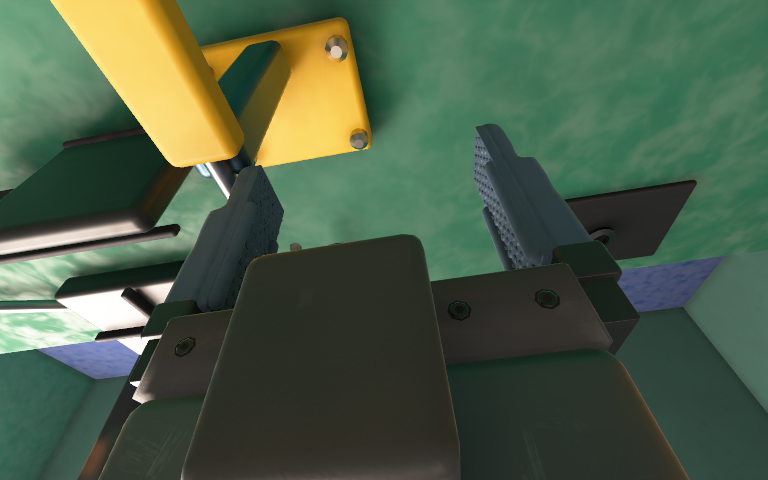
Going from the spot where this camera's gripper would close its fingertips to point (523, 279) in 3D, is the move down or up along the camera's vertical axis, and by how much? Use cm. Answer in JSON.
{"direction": "down", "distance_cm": 4.0}

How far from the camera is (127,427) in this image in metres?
0.06

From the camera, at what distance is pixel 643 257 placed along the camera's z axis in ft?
1.47

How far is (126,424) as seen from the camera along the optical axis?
6.4 cm

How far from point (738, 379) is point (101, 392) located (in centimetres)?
370.1

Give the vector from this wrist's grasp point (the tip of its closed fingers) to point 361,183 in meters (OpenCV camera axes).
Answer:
(-0.017, -0.027, 0.188)

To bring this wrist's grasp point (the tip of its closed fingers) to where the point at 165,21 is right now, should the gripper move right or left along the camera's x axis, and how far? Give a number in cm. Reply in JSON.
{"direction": "left", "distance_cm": 6.4}

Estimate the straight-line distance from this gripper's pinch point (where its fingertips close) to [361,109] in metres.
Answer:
0.14

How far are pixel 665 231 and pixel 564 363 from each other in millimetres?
464

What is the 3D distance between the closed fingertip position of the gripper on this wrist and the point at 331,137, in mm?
146

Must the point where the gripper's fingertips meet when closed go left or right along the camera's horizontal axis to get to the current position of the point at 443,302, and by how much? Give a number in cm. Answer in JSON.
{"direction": "right", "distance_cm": 1.9}

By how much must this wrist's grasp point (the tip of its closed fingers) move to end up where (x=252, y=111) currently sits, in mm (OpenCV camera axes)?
(-59, -32, 10)

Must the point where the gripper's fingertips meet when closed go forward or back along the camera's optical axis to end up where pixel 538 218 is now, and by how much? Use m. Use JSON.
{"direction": "back", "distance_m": 0.059}

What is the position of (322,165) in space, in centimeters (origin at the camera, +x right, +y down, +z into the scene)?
(-6.0, -7.3, 32.6)

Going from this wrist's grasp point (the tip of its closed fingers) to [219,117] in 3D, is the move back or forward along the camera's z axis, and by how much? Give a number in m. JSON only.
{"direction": "back", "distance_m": 0.025}

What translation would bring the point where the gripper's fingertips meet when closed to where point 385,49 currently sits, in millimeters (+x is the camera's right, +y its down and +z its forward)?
(7, -115, 101)

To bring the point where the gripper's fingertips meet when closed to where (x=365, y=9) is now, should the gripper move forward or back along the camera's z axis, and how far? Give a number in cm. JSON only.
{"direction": "forward", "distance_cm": 8.2}

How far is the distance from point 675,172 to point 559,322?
0.41 meters

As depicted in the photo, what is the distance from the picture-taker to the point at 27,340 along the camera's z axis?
0.53 meters

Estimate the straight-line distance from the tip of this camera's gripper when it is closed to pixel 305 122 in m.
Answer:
0.15
